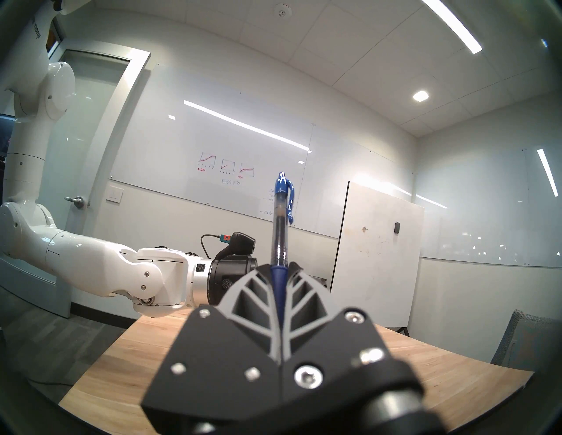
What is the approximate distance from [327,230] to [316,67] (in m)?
1.860

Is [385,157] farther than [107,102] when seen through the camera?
Yes

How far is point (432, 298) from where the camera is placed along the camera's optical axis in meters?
2.259

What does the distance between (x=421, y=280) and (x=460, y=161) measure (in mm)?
1568

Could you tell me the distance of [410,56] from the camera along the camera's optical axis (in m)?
1.778

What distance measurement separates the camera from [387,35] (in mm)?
1646

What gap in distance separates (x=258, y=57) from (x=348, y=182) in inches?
67.21

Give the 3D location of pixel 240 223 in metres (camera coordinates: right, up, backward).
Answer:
(-0.353, -0.108, -2.034)

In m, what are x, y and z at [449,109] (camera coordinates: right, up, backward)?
(2.124, 1.258, -2.271)

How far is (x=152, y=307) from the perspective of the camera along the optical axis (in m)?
0.288

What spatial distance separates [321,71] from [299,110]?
0.552m

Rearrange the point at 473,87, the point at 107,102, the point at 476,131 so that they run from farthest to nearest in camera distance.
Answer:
1. the point at 476,131
2. the point at 473,87
3. the point at 107,102

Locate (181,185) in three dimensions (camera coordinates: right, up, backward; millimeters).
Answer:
(-861, 232, -1868)

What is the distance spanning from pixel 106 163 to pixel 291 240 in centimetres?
185.5

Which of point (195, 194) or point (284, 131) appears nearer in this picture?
point (195, 194)

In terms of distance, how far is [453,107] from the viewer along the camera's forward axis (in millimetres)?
2211

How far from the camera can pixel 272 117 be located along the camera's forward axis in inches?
87.40

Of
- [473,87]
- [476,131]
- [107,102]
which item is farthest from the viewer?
[476,131]

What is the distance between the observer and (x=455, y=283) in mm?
2056

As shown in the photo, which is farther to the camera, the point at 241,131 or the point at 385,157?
the point at 385,157

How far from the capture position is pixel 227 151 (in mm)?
2032

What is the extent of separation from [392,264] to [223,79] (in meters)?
2.678

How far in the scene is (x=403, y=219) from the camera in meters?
2.357
